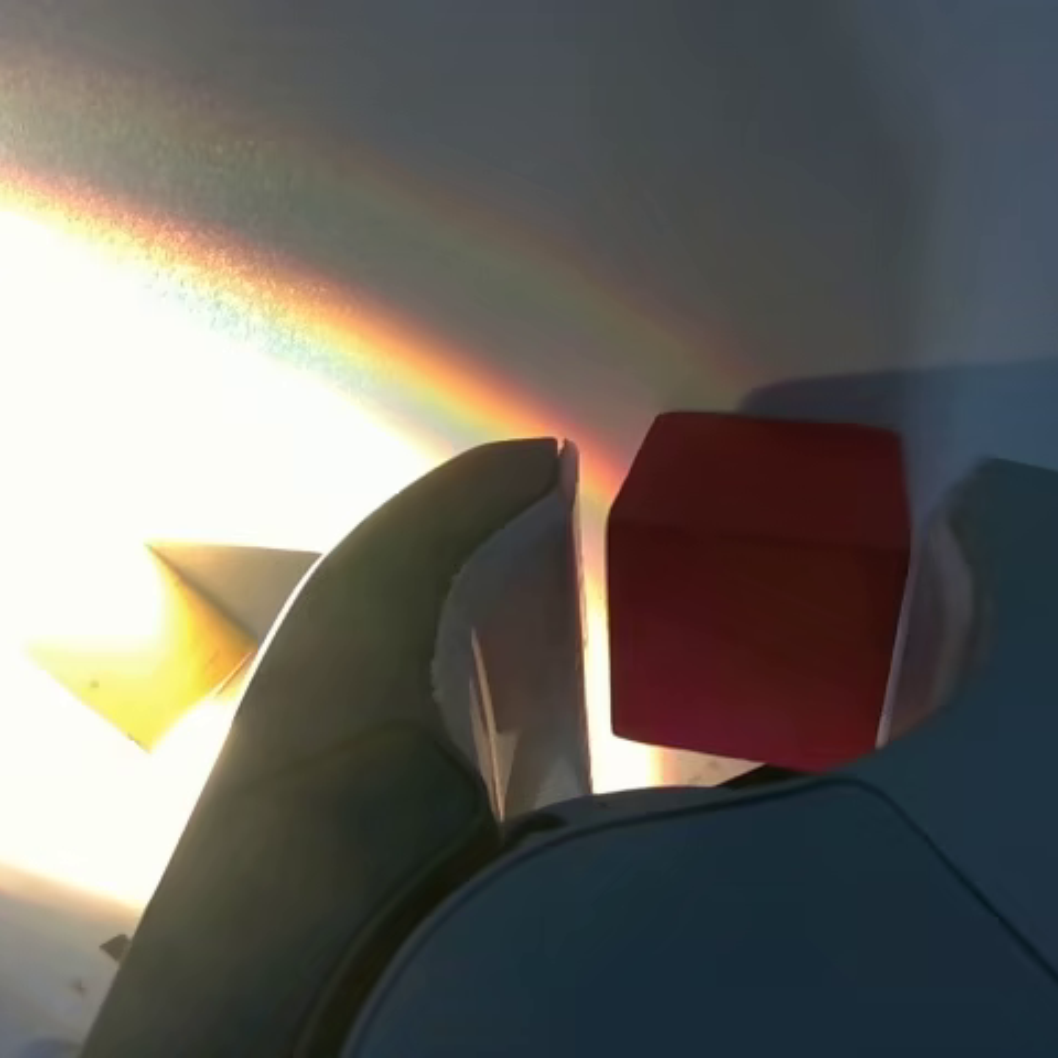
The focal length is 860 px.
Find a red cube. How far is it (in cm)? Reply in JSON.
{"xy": [759, 587], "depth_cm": 10.9}
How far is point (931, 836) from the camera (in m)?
0.058
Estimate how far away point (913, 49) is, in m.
0.112
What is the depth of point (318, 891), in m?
0.063
